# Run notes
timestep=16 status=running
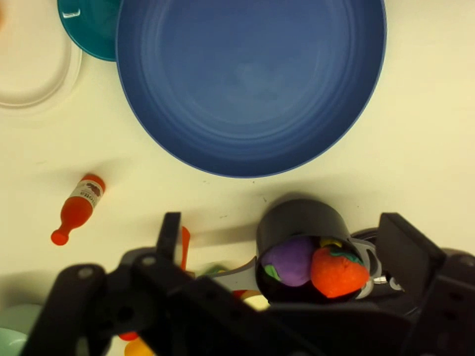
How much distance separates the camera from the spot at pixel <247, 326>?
The distance between the lens and the spot at pixel <247, 326> is 0.081 metres.
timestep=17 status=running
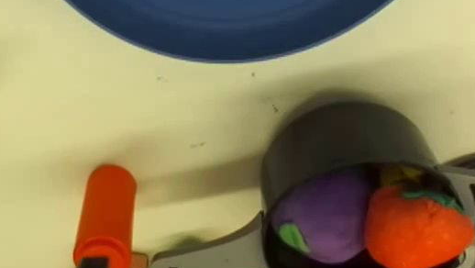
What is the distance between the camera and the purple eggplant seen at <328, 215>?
In camera coordinates, the purple eggplant seen at <328, 215> has a depth of 0.391 metres.
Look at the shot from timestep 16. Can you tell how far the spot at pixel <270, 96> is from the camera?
Measured from the camera, the spot at pixel <270, 96> is 0.394 metres away.
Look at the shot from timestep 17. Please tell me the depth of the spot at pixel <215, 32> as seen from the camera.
The z-distance from the camera to the spot at pixel <215, 32> is 0.403 metres.
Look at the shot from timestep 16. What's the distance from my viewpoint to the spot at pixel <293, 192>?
The range from the camera to the spot at pixel <293, 192> is 0.447 metres.
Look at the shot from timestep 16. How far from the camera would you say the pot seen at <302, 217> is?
The pot seen at <302, 217> has a depth from the camera of 0.400 metres.
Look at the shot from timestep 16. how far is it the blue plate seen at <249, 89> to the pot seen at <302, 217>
The vector from the blue plate seen at <249, 89> to the pot seen at <302, 217> has a length of 0.149 metres.
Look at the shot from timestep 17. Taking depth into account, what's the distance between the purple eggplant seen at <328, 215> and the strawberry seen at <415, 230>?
The strawberry seen at <415, 230> lies at a distance from the purple eggplant seen at <328, 215> of about 0.049 metres.
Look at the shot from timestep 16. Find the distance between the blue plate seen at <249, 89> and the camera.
As far as I can tell, the blue plate seen at <249, 89> is 0.390 metres from the camera.
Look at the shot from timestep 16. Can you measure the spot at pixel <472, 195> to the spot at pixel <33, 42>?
The actual distance between the spot at pixel <472, 195> and the spot at pixel <33, 42> is close to 0.520 metres.
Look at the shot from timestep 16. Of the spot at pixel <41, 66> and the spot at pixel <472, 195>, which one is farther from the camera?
Of the spot at pixel <472, 195> and the spot at pixel <41, 66>, the one sitting further away is the spot at pixel <472, 195>.
